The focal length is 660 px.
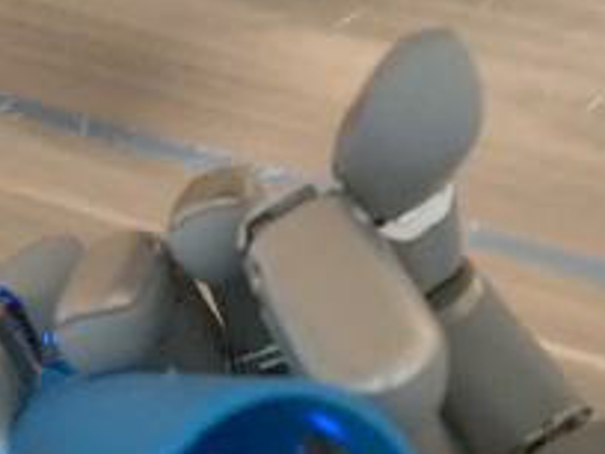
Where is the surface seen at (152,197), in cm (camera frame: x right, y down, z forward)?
(-8.3, -1.4, 36.1)

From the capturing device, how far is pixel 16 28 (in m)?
0.266

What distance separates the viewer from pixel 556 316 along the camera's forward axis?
366mm

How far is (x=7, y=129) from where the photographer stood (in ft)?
1.105

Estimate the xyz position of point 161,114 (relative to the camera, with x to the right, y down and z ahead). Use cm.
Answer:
(-6.3, -4.3, 29.2)

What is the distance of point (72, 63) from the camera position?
0.275 meters

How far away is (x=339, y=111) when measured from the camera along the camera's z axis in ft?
0.863

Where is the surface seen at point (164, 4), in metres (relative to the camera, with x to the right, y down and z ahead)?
(-0.049, -0.068, 0.236)

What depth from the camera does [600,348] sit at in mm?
388

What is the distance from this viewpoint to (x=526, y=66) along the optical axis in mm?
224

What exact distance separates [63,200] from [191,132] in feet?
0.448

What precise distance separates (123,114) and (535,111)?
0.549 ft

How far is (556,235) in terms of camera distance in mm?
301

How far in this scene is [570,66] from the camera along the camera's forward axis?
8.69 inches
